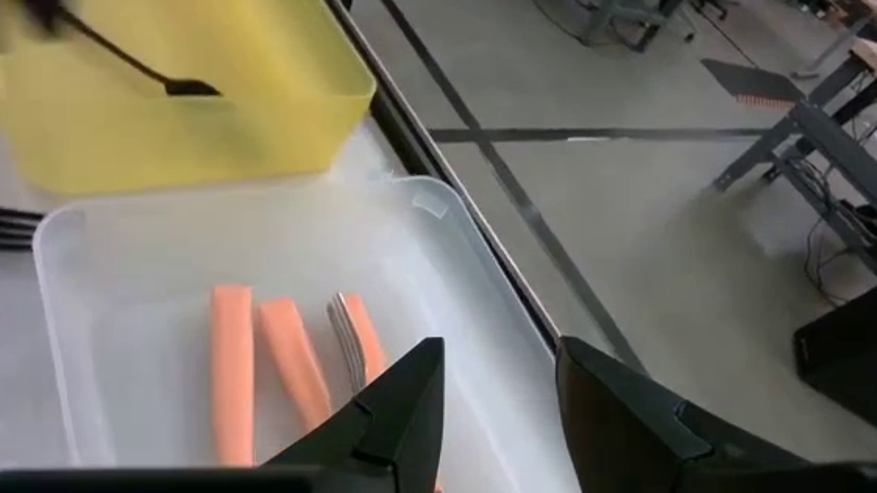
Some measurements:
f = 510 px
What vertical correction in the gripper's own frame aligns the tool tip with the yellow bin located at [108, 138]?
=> Up 3.3 cm
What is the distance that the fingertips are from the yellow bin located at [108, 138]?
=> Approximately 24.3 cm
